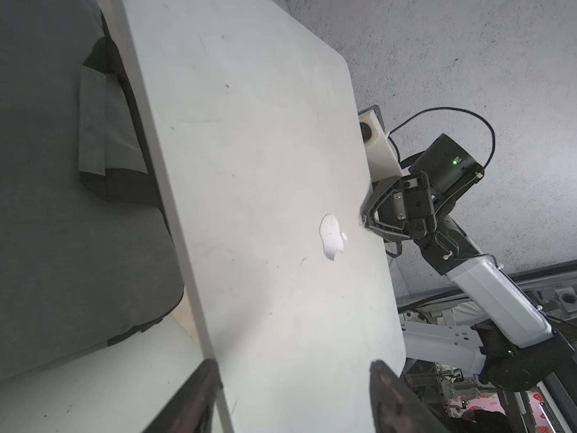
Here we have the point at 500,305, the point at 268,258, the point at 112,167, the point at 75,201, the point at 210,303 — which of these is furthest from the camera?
the point at 500,305

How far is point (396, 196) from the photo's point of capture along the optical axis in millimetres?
256

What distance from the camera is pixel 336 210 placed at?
18.8 cm

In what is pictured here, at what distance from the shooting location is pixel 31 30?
0.776 ft

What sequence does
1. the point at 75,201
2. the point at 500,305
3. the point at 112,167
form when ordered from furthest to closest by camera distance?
1. the point at 500,305
2. the point at 112,167
3. the point at 75,201

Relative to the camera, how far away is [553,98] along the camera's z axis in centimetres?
51.9

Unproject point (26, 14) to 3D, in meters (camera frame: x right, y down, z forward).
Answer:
(-0.255, -0.183, 0.237)

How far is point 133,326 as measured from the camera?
0.219 meters

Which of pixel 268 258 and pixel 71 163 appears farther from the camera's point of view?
pixel 71 163

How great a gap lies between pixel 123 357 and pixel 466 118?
0.740 meters

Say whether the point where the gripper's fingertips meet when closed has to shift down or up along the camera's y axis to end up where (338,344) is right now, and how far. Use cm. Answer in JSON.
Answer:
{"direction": "down", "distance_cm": 2.6}

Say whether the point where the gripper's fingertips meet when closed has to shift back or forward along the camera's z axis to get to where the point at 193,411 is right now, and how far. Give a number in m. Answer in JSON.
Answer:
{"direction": "back", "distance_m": 0.026}

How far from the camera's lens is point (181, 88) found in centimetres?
9.6

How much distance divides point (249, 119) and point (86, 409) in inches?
10.37

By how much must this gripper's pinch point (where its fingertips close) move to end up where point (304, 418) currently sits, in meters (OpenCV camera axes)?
(0.010, 0.044, 0.029)

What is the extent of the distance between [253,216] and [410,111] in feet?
1.959

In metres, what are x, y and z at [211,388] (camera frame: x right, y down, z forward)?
(-0.026, 0.055, 0.080)

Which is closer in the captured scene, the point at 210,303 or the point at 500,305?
the point at 210,303

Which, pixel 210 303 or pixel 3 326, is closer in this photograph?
pixel 210 303

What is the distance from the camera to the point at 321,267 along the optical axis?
0.159 m

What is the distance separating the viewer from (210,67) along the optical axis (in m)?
0.111

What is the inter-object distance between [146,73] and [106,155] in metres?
0.223

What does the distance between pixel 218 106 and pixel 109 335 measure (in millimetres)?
208

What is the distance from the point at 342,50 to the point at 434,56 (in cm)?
19.2

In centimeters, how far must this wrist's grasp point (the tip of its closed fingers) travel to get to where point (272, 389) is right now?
2.6

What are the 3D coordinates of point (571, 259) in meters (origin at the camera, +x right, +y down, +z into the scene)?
(0.742, 0.104, 0.643)

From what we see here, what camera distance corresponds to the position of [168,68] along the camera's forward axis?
0.305 feet
